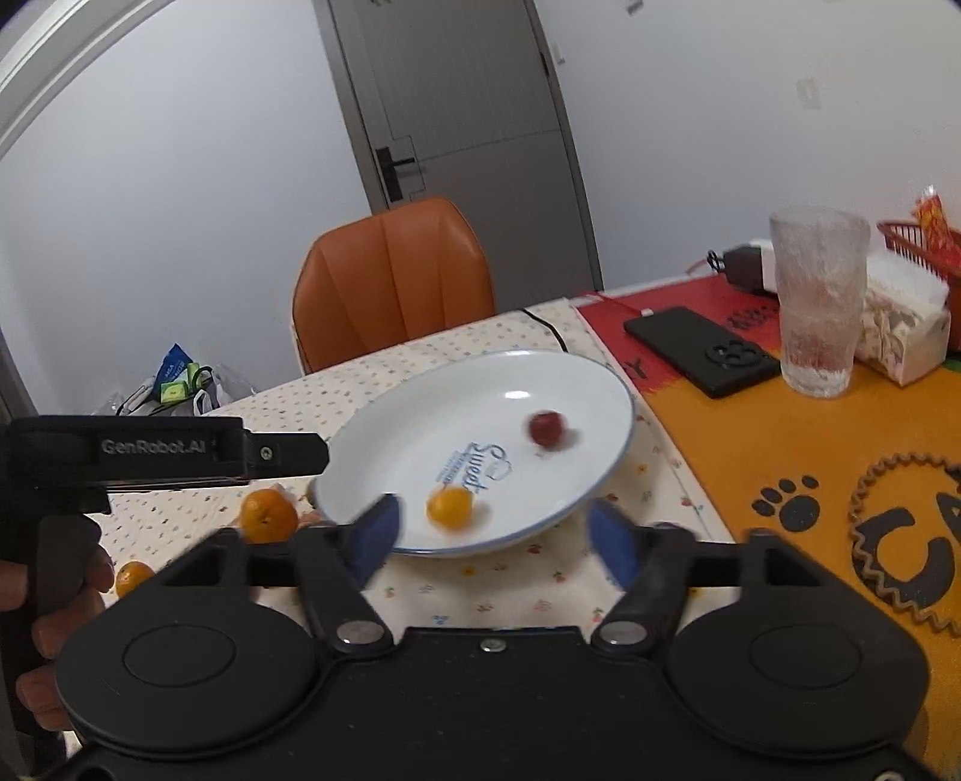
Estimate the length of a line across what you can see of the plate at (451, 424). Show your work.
Physical span: about 19.7 cm
Opposite edges: (323, 514), (632, 396)
Span in pixels = sqrt((632 - 323)^2 + (514 - 396)^2) = 331 px
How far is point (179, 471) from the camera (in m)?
0.116
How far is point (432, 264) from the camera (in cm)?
98.0
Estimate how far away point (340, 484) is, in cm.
28.1
